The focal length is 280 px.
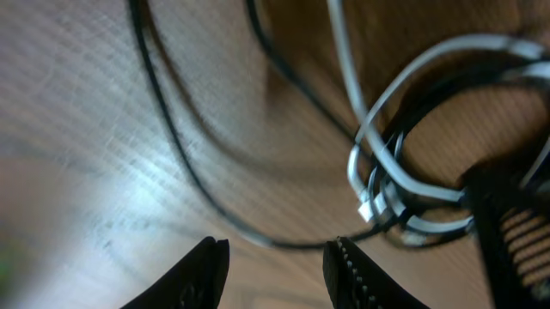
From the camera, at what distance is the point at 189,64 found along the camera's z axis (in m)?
0.117

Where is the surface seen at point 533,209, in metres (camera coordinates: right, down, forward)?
(0.122, 0.026, 0.132)

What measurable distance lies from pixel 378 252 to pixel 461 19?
14.6cm

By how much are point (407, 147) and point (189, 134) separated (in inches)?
4.46

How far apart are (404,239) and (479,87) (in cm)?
10.5

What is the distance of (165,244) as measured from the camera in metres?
0.169

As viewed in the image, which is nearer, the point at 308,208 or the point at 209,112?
the point at 209,112

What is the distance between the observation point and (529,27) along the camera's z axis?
122 millimetres

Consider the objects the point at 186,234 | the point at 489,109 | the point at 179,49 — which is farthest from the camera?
the point at 186,234

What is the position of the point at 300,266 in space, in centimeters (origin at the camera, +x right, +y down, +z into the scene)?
(1.6, 7.7, 19.2)

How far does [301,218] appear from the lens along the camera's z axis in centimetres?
16.9

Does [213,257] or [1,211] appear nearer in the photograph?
[213,257]

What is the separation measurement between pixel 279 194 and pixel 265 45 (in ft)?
0.261

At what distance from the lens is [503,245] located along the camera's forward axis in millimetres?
136

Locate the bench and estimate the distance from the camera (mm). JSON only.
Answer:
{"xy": [77, 129], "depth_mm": 127}

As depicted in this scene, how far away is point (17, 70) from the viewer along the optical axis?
0.112m

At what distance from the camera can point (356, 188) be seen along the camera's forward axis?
160 mm

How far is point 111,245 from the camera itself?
166mm
